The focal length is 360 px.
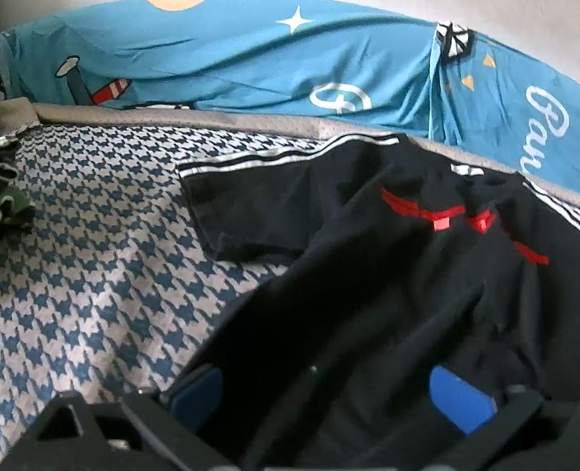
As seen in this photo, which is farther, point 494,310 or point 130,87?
point 130,87

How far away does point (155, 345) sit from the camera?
0.702ft

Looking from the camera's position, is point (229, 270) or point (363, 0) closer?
point (229, 270)

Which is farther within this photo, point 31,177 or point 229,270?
point 31,177

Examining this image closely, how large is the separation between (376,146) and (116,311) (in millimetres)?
321

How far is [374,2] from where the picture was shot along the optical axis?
44.9 cm

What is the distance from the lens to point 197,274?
0.870ft

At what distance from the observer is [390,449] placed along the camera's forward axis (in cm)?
16.3

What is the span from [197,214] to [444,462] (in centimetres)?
28.1

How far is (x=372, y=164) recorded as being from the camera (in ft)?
1.22

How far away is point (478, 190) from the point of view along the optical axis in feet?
1.21

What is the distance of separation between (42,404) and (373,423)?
20.2cm

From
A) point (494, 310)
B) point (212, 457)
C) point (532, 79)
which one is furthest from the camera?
point (532, 79)

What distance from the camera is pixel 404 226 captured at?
0.28 metres

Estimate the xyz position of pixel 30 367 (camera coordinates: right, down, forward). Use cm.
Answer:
(-17.7, 7.8, 18.5)

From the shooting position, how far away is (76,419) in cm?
7.2

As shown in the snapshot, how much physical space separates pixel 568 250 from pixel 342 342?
0.28 metres

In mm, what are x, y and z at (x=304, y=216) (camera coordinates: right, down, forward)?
(12, -16, 309)

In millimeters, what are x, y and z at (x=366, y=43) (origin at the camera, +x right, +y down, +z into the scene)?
(89, -250, 412)

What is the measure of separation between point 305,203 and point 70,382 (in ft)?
0.77

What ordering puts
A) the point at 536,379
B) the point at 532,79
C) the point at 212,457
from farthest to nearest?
the point at 532,79, the point at 536,379, the point at 212,457

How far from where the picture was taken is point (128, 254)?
0.854 feet

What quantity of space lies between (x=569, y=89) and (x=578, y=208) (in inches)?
7.25
